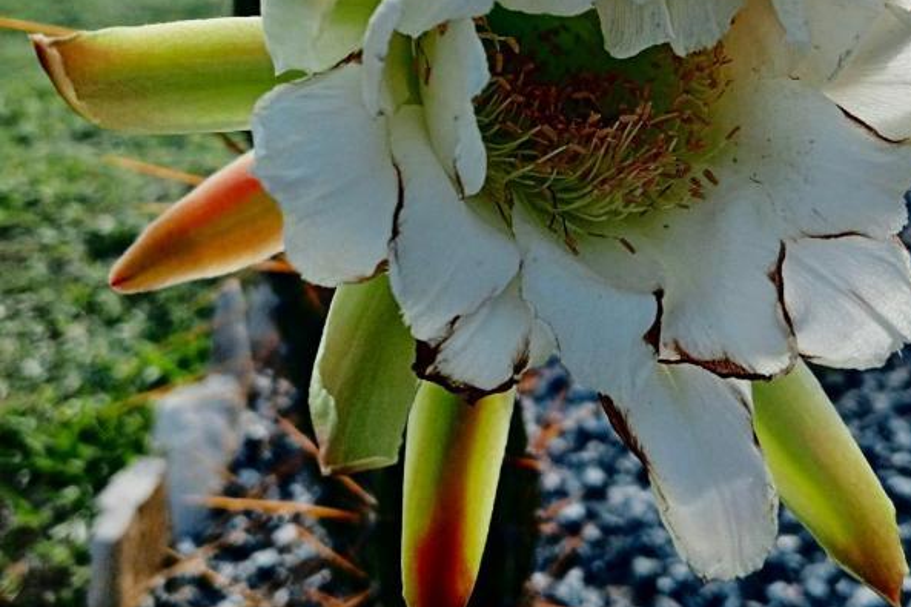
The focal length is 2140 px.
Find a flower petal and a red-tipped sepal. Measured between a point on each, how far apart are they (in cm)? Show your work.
Flower petal: pixel (655, 400), depth ~ 32.8 cm
Red-tipped sepal: pixel (447, 504), depth ~ 34.2 cm
Difference across the image ~ 3.7 cm
Depth difference = 34.2 - 32.8 = 1.4 cm
Straight-line distance = sqrt(difference across the image**2 + depth difference**2) = sqrt(3.7**2 + 1.4**2) = 4.0 cm
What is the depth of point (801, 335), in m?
0.332
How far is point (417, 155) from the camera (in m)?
0.320
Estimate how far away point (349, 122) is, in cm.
31.3
